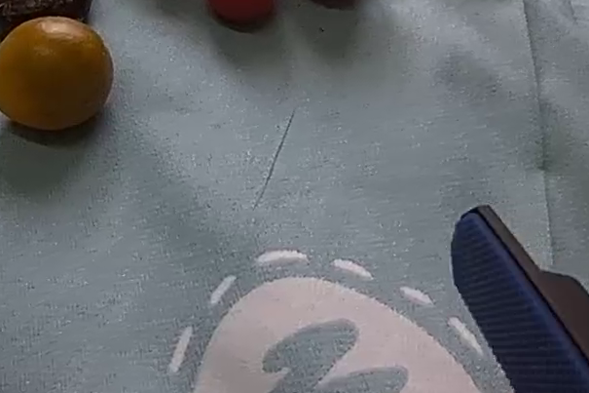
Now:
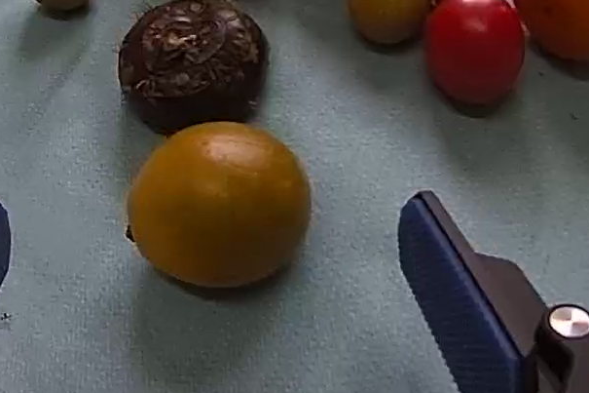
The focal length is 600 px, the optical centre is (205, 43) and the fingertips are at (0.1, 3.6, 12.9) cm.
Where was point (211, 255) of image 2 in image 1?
[42, 97]
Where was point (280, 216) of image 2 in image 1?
[88, 66]
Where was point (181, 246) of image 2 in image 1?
[22, 95]
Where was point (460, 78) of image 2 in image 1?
[229, 3]
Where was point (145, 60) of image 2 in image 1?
out of view
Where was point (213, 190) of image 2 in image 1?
[41, 50]
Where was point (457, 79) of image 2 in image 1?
[226, 4]
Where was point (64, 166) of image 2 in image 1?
out of view
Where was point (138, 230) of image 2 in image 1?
out of view
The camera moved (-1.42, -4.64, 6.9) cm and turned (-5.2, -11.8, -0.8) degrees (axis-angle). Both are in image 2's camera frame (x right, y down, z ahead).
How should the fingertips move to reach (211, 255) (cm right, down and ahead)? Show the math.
In image 1: (42, 97)
Lens distortion: small
Without the rotation = (42, 97) rotated by (5.2, 11.8, 0.8) degrees = (169, 40)
Parallax in y = 40 - 255 = -215 px
Pixels from centre = 40 - 43 = -3 px
Depth = (focal length * move down - pixels from centre * move ahead) / parallax = (600 * (-4.64) - (-3) * 6.9) / (-215) = (-2784 - (-20.7)) / (-215) = -2763.3 / (-215) = 12.9 cm
Right of the camera: about 0.1 cm
Down from the camera: about 4.7 cm
Offset = (right, down, depth) - fingertips = (0.1, 4.7, 12.9) - (0.1, 3.6, 12.9) = (0.0, 1.1, 0.0) cm
Between the fingers? yes
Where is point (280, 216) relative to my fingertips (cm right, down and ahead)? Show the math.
In image 1: (88, 66)
Lens distortion: small
Without the rotation = (88, 66) rotated by (5.2, 11.8, 0.8) degrees = (213, 11)
Parallax in y = 11 - 216 = -205 px
Pixels from centre = 11 - 43 = -32 px
Depth = (focal length * move down - pixels from centre * move ahead) / parallax = (600 * (-4.64) - (-32) * 6.9) / (-205) = (-2784 - (-220.8)) / (-205) = -2563.2 / (-205) = 12.5 cm
Right of the camera = (x - centre x) * depth / focal length = (280 - 205) * 12.5 / 600 = 1.6 cm
Down from the camera = (y - centre y) * depth / focal length = (216 - 43) * 12.5 / 600 = 3.6 cm
Offset = (right, down, depth) - fingertips = (1.6, 3.6, 12.5) - (0.1, 3.6, 12.9) = (1.5, 0.0, -0.4) cm
Between the fingers? yes
